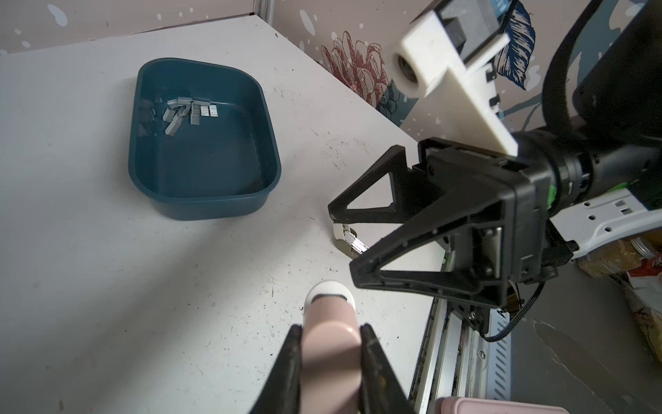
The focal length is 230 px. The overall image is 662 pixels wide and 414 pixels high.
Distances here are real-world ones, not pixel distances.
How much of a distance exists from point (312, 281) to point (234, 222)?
0.436 ft

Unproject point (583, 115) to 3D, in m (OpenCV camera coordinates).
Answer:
(0.152, -0.048, 0.139)

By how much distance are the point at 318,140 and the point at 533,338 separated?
506mm

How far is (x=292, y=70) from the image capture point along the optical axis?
56.9 cm

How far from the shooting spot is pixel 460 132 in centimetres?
14.9

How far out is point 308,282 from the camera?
318 millimetres

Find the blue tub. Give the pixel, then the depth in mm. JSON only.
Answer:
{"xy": [204, 209], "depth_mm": 276}

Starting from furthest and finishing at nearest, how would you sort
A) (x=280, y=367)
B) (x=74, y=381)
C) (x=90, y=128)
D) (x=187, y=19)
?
1. (x=187, y=19)
2. (x=90, y=128)
3. (x=74, y=381)
4. (x=280, y=367)

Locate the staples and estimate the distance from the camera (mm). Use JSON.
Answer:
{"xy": [186, 111], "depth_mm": 380}

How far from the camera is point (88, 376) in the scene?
0.206m

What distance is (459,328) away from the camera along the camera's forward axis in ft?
1.193

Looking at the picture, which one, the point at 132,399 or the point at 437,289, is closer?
the point at 437,289

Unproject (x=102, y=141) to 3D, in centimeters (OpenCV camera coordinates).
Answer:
(-30.8, -7.7, 31.6)

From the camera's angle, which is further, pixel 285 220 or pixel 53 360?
pixel 285 220

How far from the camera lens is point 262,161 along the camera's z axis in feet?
1.227

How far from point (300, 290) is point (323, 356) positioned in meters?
0.241

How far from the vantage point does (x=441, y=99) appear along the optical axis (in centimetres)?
13.9

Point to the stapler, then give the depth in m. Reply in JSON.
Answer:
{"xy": [329, 344], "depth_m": 0.078}

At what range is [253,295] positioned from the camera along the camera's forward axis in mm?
286

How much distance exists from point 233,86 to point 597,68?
0.436 m
